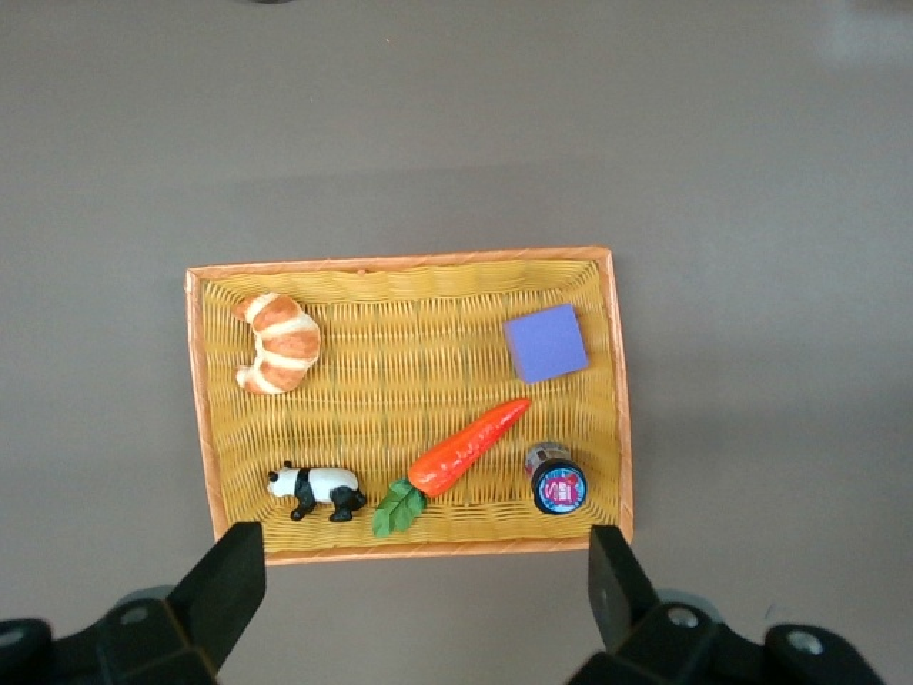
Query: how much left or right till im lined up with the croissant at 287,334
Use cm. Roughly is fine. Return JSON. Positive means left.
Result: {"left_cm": 15}
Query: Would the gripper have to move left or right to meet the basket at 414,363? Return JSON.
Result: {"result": "left"}
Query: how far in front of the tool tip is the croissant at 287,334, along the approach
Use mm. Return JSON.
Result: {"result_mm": 360}
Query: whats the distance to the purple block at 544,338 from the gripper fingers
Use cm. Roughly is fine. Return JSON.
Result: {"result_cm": 36}
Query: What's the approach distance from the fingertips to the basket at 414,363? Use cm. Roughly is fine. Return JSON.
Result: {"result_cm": 41}
